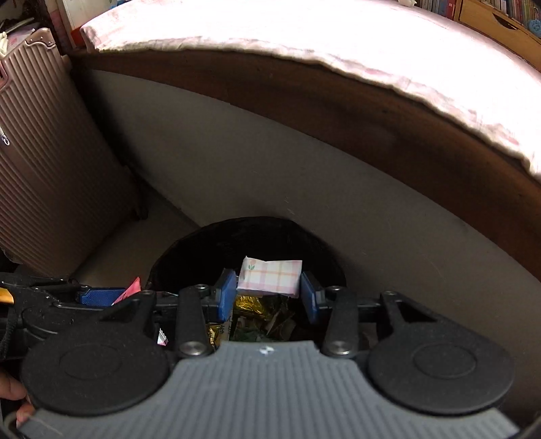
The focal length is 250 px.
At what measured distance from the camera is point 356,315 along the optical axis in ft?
0.246

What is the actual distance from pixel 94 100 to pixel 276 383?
31.93 inches

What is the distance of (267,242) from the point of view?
38.9 cm

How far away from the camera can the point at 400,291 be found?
0.296 m

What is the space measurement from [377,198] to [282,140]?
11.0 centimetres

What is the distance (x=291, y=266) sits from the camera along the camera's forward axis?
0.152m

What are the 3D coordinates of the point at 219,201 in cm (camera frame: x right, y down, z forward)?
(-9.8, -3.0, 50.2)

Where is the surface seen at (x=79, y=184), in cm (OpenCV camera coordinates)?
(-55.9, -9.4, 59.2)

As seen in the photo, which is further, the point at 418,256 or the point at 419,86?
the point at 418,256

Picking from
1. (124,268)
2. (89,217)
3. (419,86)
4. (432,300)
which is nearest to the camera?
(419,86)

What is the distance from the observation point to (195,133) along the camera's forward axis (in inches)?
14.30

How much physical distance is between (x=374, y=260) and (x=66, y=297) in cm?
33.4

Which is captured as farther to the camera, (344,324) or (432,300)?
(432,300)

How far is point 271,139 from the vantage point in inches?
10.24

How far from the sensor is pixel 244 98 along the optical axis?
0.668 ft

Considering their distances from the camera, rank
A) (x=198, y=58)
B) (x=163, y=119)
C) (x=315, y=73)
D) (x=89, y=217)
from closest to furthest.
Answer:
(x=315, y=73) < (x=198, y=58) < (x=163, y=119) < (x=89, y=217)

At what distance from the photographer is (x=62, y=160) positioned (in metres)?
0.508

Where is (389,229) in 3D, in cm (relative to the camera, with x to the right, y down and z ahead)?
(12.2, 1.4, 23.5)

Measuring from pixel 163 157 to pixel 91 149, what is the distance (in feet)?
0.871

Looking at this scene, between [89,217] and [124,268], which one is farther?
[124,268]

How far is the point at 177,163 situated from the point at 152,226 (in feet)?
1.376

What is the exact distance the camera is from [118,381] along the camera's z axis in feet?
0.129

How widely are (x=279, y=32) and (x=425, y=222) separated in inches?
7.77
